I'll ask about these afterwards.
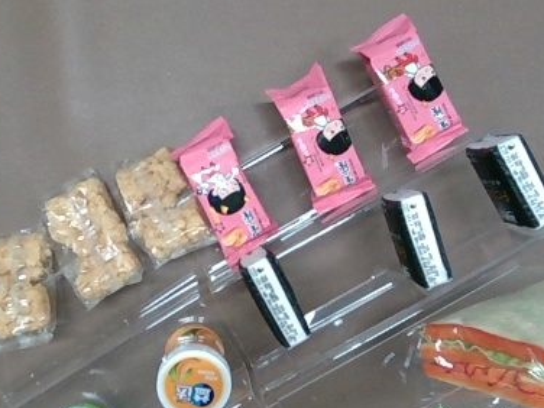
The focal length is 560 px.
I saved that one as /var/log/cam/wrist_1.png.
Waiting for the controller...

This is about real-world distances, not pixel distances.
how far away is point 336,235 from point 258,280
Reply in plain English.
6.8 inches or so.

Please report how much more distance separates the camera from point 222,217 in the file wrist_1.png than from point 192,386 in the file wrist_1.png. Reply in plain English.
Around 4.0 inches, I think.

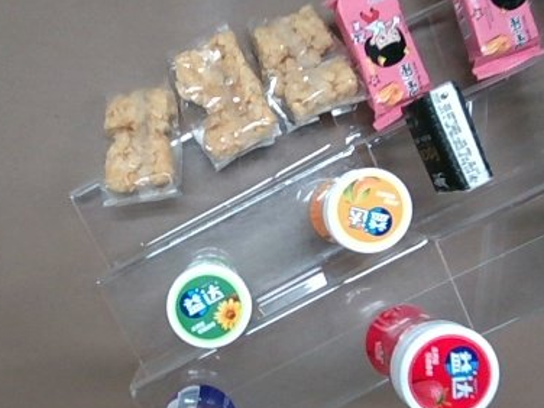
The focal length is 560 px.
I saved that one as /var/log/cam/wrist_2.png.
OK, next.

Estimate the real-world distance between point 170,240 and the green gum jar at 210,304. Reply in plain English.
roughly 7.1 inches

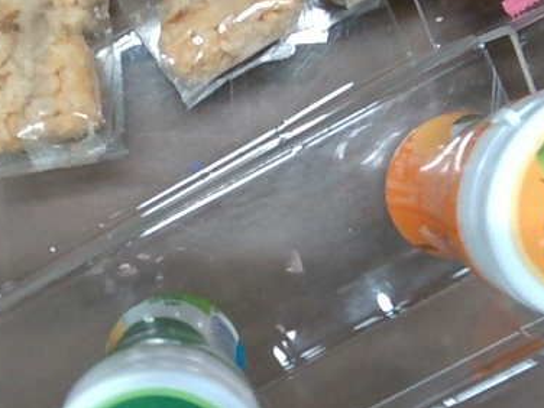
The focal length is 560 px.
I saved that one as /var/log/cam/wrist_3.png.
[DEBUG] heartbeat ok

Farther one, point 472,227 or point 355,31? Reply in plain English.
That's point 355,31.

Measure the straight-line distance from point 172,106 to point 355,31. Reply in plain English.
roughly 3.9 inches

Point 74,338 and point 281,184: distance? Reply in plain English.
approx 5.4 inches

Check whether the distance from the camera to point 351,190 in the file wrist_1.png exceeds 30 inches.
No.

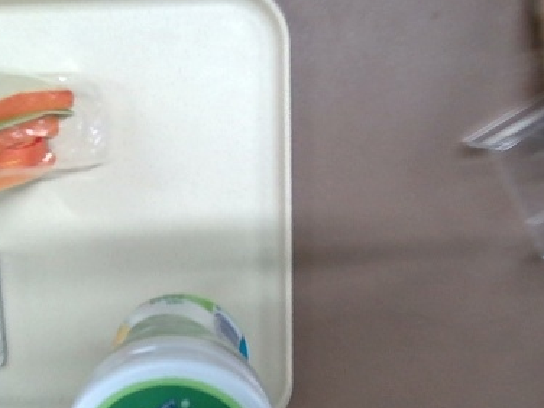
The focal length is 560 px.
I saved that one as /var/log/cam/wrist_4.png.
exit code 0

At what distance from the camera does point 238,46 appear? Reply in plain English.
Depth: 12.8 inches.

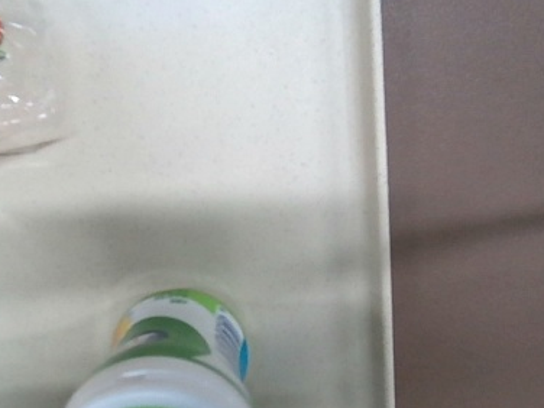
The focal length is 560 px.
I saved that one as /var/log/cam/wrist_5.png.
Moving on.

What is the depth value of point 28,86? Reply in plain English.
Roughly 7.5 inches.

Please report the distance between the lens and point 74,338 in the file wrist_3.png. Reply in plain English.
It's roughly 11.4 inches from the lens.

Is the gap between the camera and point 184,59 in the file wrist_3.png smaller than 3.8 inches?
No.

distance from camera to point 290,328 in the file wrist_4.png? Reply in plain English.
13.6 inches.

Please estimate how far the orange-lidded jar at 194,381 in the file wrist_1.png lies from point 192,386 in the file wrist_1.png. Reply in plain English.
That's roughly 0.2 inches.

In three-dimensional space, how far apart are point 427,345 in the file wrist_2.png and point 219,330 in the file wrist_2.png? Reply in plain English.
Just about 5.1 inches.

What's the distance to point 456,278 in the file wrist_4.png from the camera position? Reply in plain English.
Roughly 13.9 inches from the viewpoint.

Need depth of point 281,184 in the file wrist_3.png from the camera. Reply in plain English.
11.5 inches, roughly.

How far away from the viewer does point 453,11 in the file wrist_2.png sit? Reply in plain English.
The depth is 21.5 inches.

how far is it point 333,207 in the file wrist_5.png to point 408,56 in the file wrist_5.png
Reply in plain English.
That's roughly 2.3 inches.

